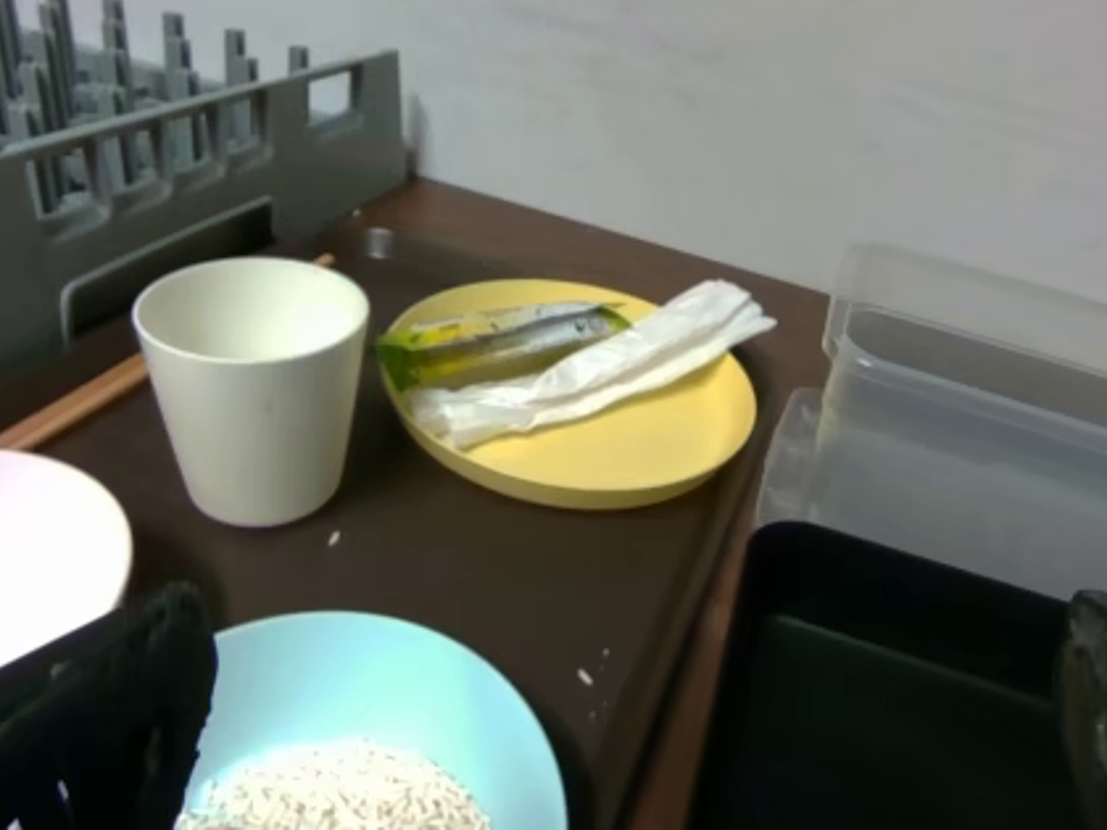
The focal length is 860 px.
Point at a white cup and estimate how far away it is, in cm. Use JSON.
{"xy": [254, 383], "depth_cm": 28.0}
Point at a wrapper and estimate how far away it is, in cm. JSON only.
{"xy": [552, 354], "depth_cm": 43.5}
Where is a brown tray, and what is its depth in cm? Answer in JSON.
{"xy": [552, 573], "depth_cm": 33.1}
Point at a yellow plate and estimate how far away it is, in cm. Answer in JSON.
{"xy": [644, 441], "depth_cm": 41.1}
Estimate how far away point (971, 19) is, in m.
0.51
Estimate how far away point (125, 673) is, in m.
0.08
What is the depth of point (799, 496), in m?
0.38
